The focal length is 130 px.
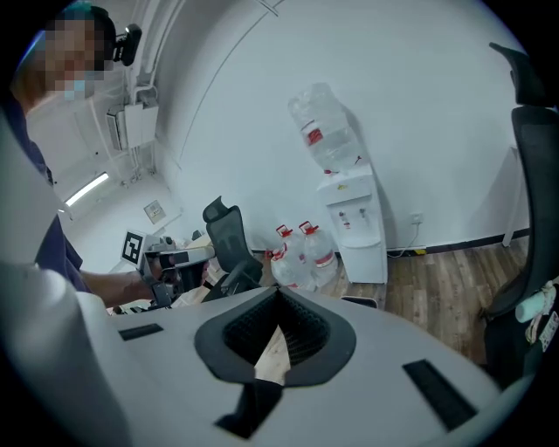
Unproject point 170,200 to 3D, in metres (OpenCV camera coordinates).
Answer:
(-3.163, -0.648, 3.194)

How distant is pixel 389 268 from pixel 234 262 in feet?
4.44

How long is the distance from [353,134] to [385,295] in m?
1.05

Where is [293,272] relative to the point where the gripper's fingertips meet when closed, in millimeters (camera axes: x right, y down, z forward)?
(122, 343, 888)

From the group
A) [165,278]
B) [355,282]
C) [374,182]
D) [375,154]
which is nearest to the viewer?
[165,278]

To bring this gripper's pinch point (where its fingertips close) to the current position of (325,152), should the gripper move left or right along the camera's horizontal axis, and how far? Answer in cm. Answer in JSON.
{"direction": "right", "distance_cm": 23.2}

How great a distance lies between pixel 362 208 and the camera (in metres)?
0.61

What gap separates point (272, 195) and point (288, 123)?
2.163 ft

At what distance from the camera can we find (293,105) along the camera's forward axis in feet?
1.73

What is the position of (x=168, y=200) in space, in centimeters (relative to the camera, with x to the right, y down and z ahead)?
(-321.6, -64.3, 313.9)

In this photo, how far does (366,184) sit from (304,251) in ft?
2.50

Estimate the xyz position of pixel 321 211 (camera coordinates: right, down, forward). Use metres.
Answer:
(0.368, -0.093, 1.105)

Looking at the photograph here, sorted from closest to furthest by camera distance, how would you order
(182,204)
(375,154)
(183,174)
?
(375,154) → (183,174) → (182,204)

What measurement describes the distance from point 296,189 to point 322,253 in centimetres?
59.1

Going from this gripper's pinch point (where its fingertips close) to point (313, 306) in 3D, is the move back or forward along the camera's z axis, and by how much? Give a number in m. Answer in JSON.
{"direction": "back", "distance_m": 0.032}

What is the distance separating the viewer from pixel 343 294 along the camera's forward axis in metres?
0.92

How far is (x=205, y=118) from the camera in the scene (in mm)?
1118

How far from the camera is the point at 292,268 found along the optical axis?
3.259 feet

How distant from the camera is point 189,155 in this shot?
1.66 metres

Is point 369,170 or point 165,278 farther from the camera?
point 369,170

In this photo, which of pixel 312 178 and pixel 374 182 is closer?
pixel 374 182

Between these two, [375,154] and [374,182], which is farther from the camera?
[375,154]

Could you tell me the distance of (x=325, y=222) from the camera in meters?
1.15

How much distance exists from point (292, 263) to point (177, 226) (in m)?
3.87

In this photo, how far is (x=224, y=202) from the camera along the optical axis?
1.84m

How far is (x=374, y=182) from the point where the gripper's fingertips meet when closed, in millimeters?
642

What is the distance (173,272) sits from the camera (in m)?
0.21
